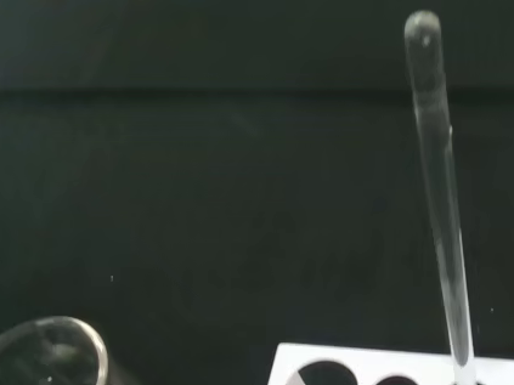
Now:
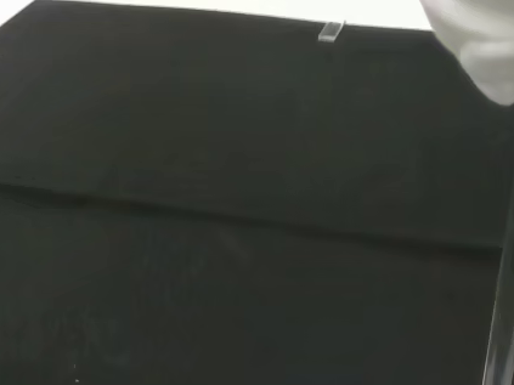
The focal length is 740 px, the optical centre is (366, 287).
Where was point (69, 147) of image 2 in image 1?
[69, 36]
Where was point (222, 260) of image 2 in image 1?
[232, 138]
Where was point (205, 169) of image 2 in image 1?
[204, 39]
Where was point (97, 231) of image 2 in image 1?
[108, 124]
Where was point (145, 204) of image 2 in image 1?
[149, 88]
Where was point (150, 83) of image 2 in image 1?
out of view
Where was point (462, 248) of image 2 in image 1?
[474, 89]
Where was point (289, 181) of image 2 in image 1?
[290, 40]
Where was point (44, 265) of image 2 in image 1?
[64, 166]
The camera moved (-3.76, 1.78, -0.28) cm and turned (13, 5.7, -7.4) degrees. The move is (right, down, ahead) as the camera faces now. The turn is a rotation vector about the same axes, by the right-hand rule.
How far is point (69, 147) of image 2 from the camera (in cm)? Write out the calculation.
Match in image 1: (69, 36)
Lens distortion: small
With the camera's turn undone = (69, 36) rotated by (-13, -5.7, 7.4) degrees = (23, 166)
Shift in x = 23 - 69 = -46 px
Pixels from centre = 23 - 366 = -343 px
Depth = (focal length · move right - pixels from centre · move ahead) / shift = (740 · (-3.76) - (-343) · (-0.28)) / (-46) = (-2782.4 - 96.04) / (-46) = -2878.44 / (-46) = 62.6 cm
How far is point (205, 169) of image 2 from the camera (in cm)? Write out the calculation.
Match in image 1: (204, 39)
Lens distortion: small
With the camera's turn undone = (204, 39) rotated by (-13, -5.7, 7.4) degrees = (157, 189)
Shift in x = 157 - 205 = -48 px
Pixels from centre = 157 - 366 = -209 px
Depth = (focal length · move right - pixels from centre · move ahead) / shift = (740 · (-3.76) - (-209) · (-0.28)) / (-48) = (-2782.4 - 58.52) / (-48) = -2840.92 / (-48) = 59.2 cm
